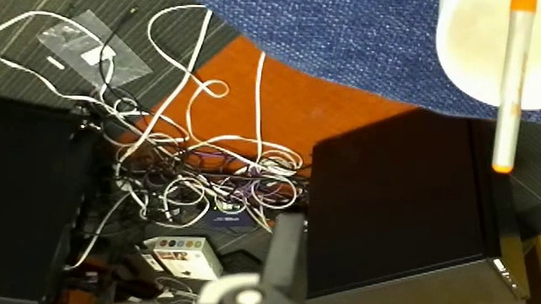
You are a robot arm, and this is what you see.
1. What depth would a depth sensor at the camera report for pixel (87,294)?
Approximately 7.4 feet.
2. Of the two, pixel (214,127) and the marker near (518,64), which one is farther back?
Pixel (214,127) is further away.
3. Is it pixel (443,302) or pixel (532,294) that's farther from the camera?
Pixel (532,294) is the more distant one.
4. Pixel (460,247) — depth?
That's 3.9 feet.
